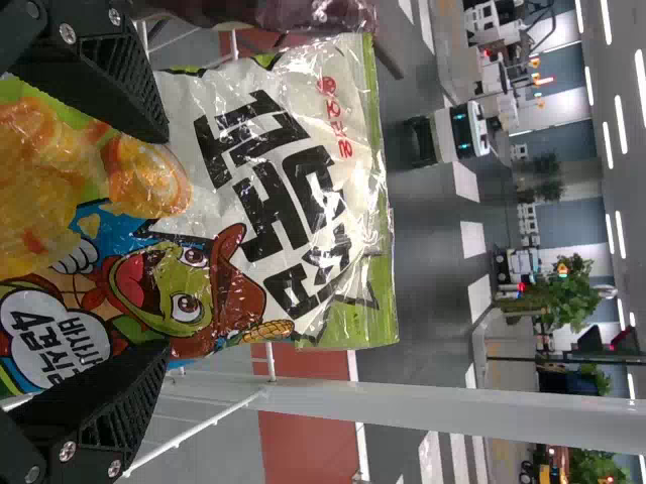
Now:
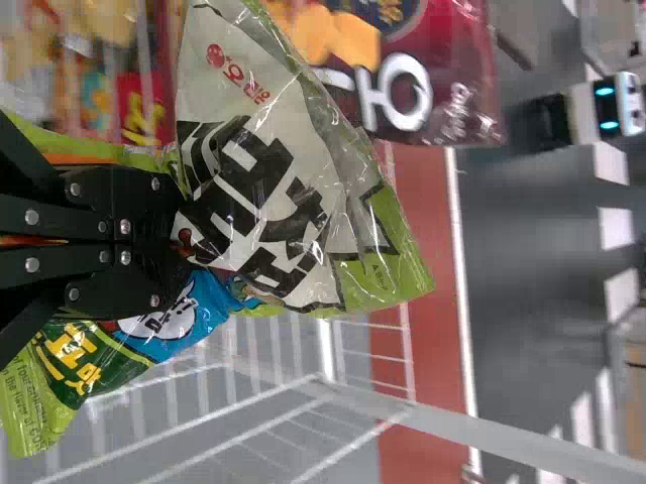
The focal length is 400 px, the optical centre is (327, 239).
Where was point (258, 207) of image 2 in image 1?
moved
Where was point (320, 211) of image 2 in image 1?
moved
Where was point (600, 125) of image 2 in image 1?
[457, 146]
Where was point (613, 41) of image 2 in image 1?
[463, 78]
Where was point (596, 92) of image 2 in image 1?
[453, 117]
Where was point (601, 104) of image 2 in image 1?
[457, 128]
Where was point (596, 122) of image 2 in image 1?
[454, 143]
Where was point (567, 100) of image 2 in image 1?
[431, 122]
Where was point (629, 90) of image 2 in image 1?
[477, 117]
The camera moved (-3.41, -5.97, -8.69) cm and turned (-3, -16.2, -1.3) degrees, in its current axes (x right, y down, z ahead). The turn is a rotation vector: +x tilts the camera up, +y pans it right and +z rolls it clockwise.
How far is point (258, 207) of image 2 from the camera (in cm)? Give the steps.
Same point in image 1: it moved, so can't triangulate
Depth ≈ 15.4 cm
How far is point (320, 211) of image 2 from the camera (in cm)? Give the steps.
Same point in image 1: it moved, so can't triangulate
Depth ≈ 16.1 cm
